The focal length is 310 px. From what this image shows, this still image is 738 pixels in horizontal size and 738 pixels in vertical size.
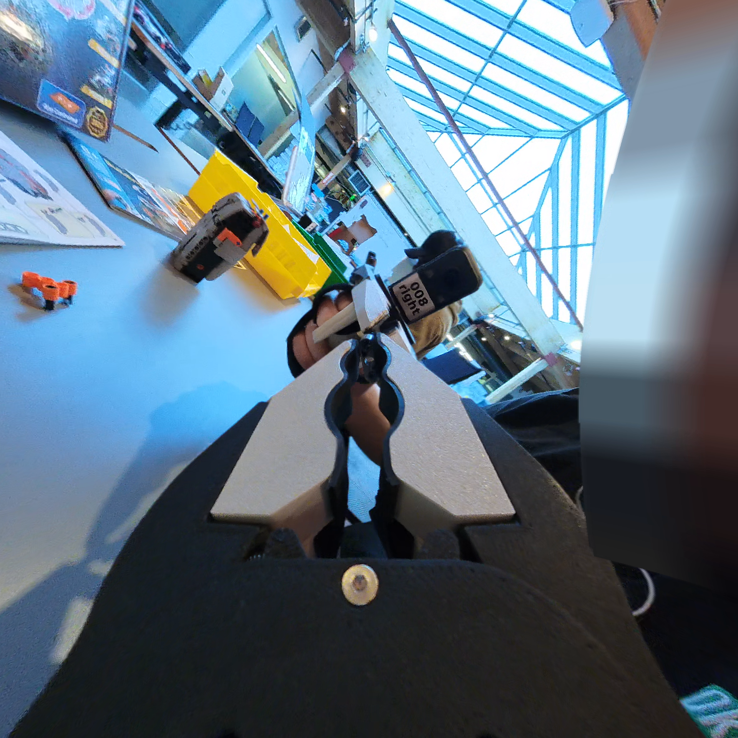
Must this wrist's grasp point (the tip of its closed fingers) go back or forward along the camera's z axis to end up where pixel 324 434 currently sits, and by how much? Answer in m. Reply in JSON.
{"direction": "back", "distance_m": 0.070}

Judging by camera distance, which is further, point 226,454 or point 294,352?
point 294,352

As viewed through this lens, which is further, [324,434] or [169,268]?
[169,268]

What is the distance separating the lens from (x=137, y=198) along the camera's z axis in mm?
406

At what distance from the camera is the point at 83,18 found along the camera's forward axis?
30.7 centimetres

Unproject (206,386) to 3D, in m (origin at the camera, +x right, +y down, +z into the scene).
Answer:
(-0.147, 0.016, 0.280)

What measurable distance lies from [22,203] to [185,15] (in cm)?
685.0

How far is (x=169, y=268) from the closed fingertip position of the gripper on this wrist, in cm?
33.3

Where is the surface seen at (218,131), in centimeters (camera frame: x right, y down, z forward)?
(-194.3, -305.6, 398.7)

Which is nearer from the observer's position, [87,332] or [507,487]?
[507,487]

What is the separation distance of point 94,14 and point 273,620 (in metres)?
0.548

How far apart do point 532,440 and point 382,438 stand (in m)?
0.173

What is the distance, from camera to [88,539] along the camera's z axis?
5.63 inches

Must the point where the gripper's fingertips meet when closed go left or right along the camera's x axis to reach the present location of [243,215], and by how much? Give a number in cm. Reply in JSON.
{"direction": "left", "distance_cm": 14.9}

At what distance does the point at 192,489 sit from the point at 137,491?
14.5 centimetres

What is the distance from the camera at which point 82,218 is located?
0.291 metres

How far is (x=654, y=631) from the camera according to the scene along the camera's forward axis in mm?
197

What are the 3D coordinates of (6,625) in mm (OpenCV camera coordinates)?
(-128, 91, 110)

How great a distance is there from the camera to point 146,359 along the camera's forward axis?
0.243 metres

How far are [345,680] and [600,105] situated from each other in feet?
23.318

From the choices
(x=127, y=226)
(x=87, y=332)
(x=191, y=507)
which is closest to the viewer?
(x=191, y=507)

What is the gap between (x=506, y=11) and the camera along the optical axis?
4.528m

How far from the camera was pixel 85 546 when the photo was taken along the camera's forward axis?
141 mm

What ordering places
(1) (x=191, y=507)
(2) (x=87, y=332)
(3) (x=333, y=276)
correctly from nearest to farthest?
1. (1) (x=191, y=507)
2. (2) (x=87, y=332)
3. (3) (x=333, y=276)

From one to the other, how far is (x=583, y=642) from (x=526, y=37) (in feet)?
23.437

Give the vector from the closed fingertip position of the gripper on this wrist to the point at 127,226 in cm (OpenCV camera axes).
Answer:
(-27.3, -14.7, 19.8)

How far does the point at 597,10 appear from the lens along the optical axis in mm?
1804
